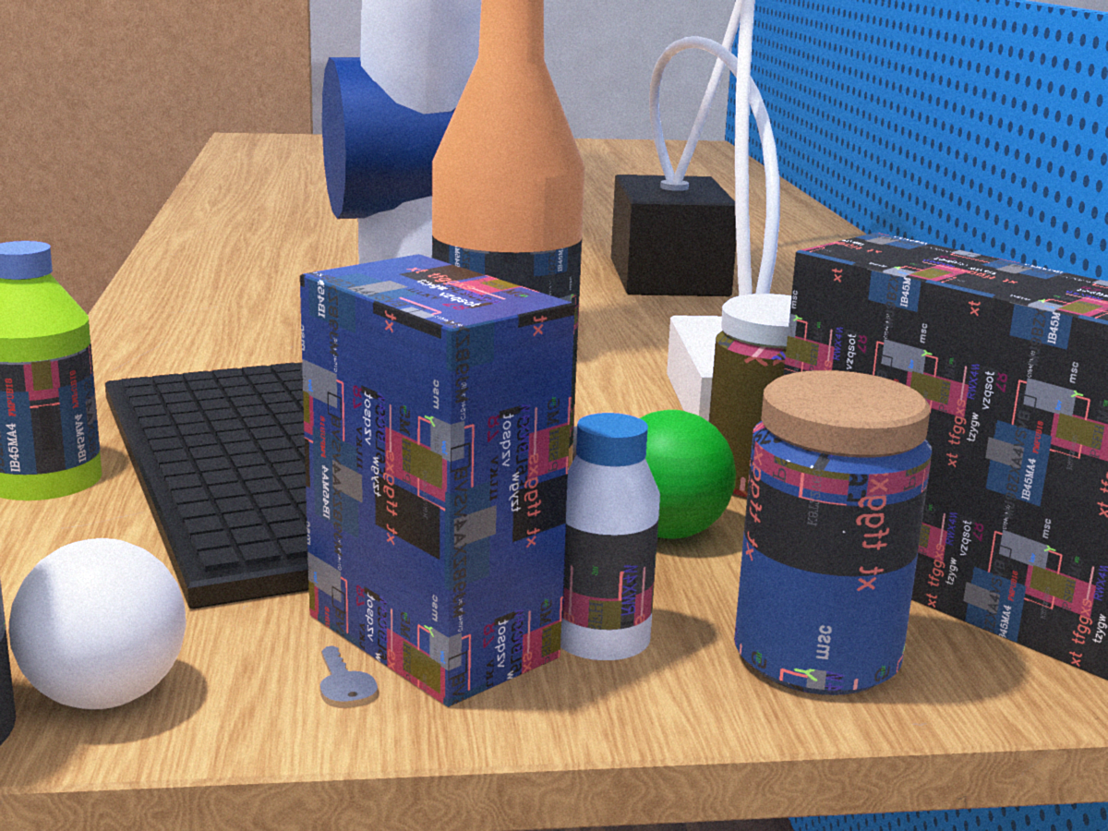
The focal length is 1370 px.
Q: Can you tell how far the key @ (345, 682) is from the camera? Roughly is fine. Reply in plain English.
A: The camera sees the key @ (345, 682) at a depth of 57 cm.
Q: Estimate the distance between the camera and the keyboard @ (222, 475). Roughly is fine. Reply in plain English.
A: The distance between the lens and the keyboard @ (222, 475) is 73 cm.
Q: Is pixel (401, 76) or is pixel (704, 766) the farther one from the camera? Reply in plain English.
A: Of pixel (401, 76) and pixel (704, 766), the one sitting further away is pixel (401, 76).
